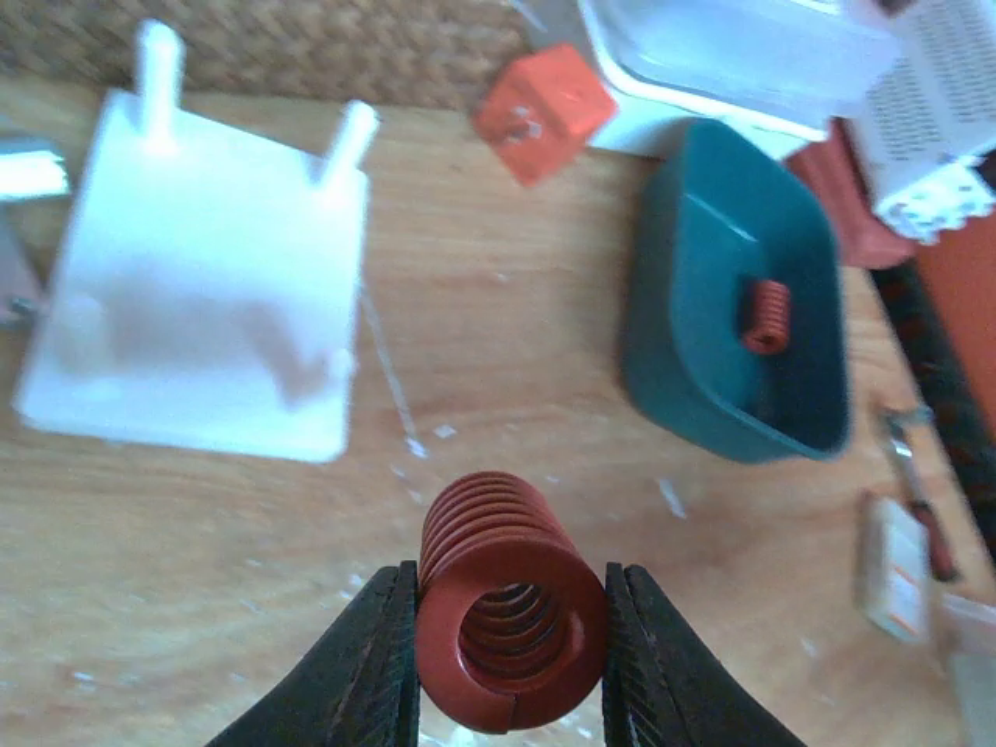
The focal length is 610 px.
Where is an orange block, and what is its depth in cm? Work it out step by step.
Position in the image: (548, 105)
Endpoints: (495, 150), (590, 70)
Apparent span = √((590 − 495)² + (150 − 70)²) = 124 px
Real span ≈ 7.9 cm
Distance from the camera = focal length × real span ÷ apparent span = 610 × 7.9 ÷ 124 = 38.9 cm
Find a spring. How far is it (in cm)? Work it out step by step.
Position in the image: (766, 335)
Endpoints: (764, 354), (767, 281)
Apparent span = √((767 − 764)² + (354 − 281)²) = 73 px
Real span ≈ 5.9 cm
Distance from the camera = focal length × real span ÷ apparent span = 610 × 5.9 ÷ 73 = 49.3 cm
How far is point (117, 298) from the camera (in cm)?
24.6
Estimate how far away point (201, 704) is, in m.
0.23
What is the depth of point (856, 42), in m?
0.44
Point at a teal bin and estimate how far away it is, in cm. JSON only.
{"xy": [727, 221], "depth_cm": 51.6}
